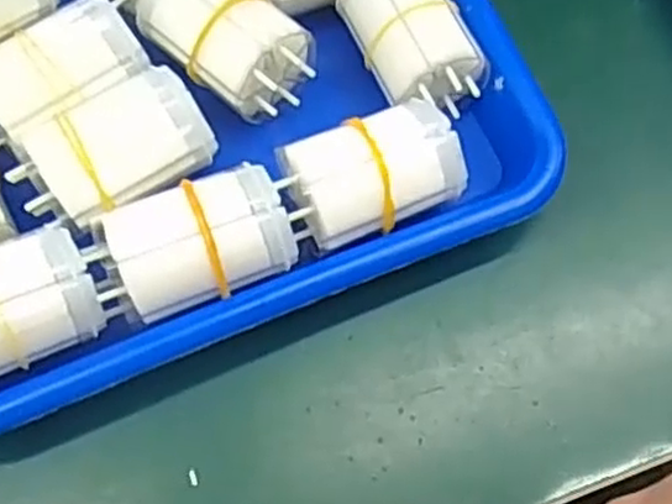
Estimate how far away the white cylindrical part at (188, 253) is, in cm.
27.7
